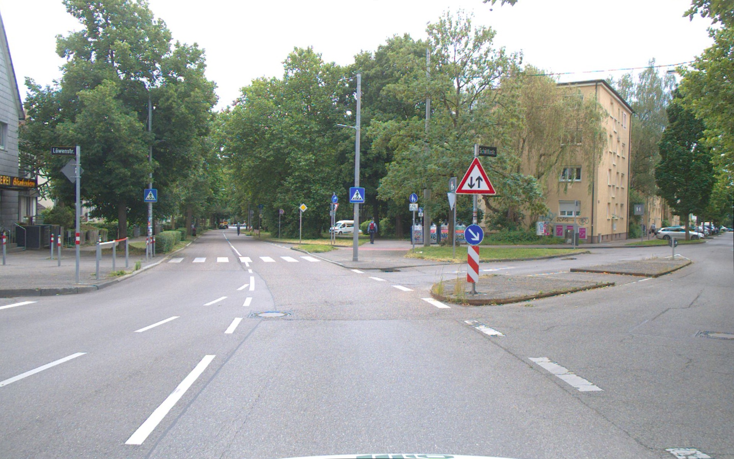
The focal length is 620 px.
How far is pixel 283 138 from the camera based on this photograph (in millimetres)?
59930

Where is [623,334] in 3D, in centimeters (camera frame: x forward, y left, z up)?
(895, -363, -150)

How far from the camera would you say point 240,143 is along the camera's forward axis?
60.9 meters

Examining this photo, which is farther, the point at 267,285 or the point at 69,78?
the point at 69,78

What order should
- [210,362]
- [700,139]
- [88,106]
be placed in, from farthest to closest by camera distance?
[700,139] → [88,106] → [210,362]

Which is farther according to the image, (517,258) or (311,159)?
(311,159)

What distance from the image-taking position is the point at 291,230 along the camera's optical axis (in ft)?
204

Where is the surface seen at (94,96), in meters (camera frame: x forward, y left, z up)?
(26.23, 11.83, 5.25)

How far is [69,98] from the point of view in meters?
27.8

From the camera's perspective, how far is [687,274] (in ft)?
67.0

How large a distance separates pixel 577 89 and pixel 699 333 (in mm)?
38117

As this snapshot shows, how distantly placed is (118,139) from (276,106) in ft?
125

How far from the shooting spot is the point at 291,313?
435 inches

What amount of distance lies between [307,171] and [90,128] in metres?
34.5

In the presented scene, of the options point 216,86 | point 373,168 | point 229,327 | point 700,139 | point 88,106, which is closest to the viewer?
point 229,327

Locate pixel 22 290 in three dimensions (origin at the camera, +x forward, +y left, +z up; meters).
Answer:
(13.07, 7.41, -1.31)

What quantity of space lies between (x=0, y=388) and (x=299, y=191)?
5478cm

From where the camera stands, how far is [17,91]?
3109 cm

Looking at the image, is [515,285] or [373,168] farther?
[373,168]

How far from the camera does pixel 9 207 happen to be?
99.8 ft

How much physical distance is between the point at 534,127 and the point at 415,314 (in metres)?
38.9

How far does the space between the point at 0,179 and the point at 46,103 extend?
5.52 metres

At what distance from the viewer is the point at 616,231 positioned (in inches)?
2347
